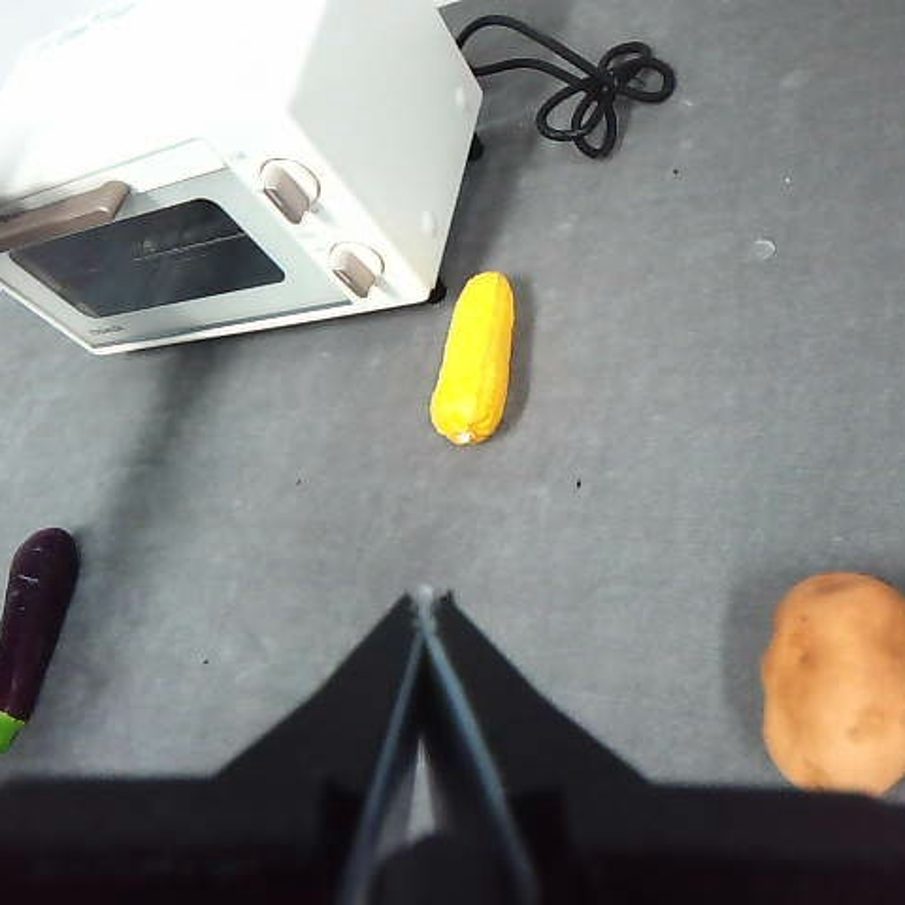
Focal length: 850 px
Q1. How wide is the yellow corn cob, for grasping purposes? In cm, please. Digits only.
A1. 4.5

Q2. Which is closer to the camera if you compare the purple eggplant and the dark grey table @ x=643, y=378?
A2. dark grey table

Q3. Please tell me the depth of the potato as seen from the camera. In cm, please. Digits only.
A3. 32.5

